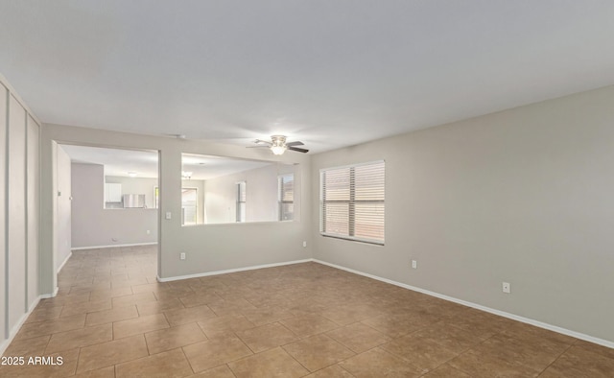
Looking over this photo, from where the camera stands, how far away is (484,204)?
145 inches

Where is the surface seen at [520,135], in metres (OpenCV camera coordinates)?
(2.40, -0.60, 3.37)

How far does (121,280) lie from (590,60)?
6.51 metres

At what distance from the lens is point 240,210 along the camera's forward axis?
32.9 ft

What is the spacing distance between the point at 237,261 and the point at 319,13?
4.81 metres

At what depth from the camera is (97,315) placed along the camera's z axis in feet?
11.6

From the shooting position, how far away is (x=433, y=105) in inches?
131

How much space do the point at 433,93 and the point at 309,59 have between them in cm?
142

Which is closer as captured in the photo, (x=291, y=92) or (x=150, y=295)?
(x=291, y=92)

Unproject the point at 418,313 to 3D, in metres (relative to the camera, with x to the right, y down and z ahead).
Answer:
(1.33, 1.48, 3.58)

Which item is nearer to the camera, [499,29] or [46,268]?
[499,29]

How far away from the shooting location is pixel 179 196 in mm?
5102

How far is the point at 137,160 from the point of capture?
7.52 metres

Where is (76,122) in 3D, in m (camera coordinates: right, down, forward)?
(-3.14, -0.91, 4.07)

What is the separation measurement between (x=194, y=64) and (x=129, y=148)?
3.08 metres

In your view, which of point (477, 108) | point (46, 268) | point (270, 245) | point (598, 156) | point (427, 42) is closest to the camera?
point (427, 42)

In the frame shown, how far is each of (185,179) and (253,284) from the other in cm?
907

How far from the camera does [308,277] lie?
5.18 meters

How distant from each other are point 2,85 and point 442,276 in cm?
522

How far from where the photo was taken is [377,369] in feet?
7.83

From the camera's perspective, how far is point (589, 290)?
288 centimetres

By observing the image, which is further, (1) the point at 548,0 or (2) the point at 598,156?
(2) the point at 598,156

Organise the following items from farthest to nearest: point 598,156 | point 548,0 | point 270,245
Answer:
point 270,245 → point 598,156 → point 548,0
